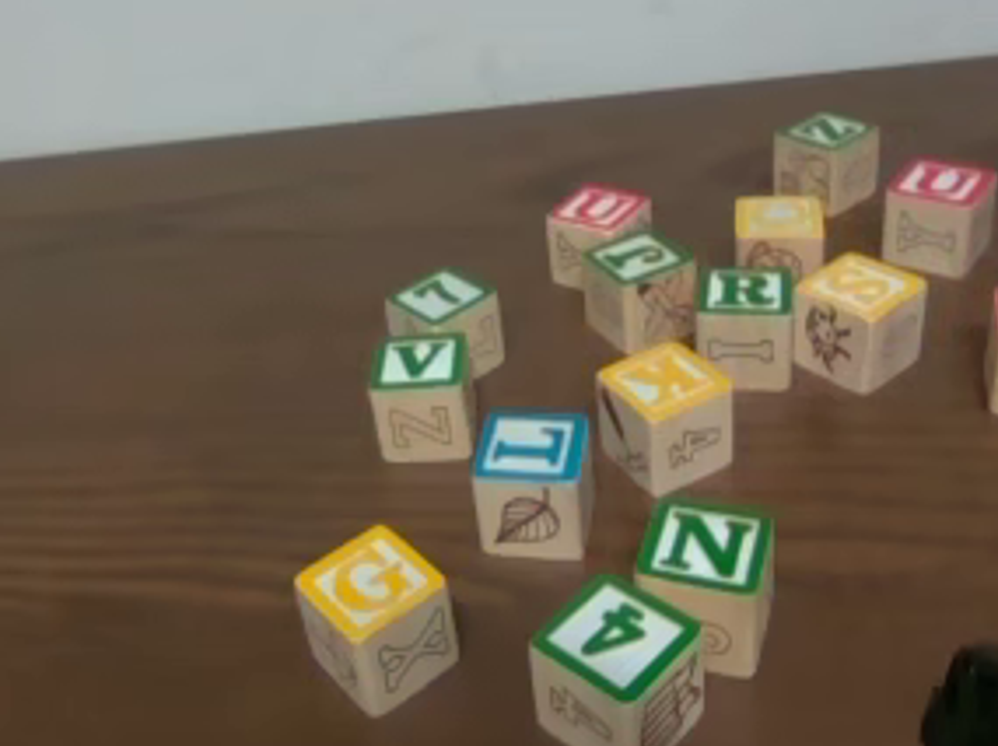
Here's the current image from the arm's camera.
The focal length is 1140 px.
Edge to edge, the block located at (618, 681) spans 4 cm.
